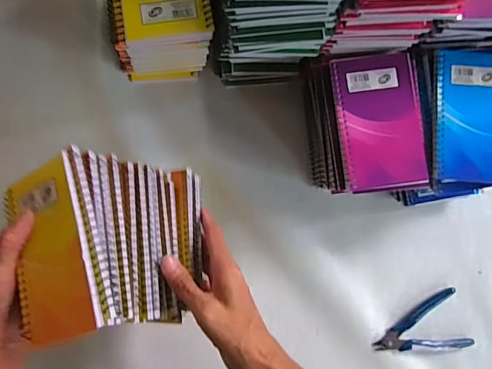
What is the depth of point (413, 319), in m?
0.487
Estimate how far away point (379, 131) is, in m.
0.403
